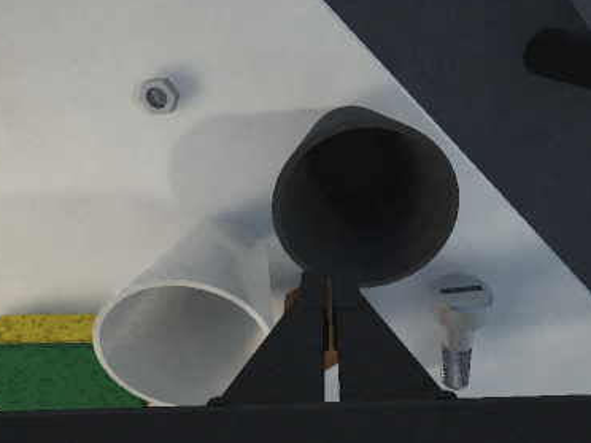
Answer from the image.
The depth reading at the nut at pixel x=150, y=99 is 8 inches.
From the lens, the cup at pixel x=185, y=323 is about 10 inches away.
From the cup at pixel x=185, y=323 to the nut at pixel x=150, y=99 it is 5 inches.
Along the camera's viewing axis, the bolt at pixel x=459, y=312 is 9 inches out.
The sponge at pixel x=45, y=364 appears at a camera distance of 10 inches.
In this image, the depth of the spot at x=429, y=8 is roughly 29 inches.
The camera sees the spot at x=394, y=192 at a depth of 8 inches.
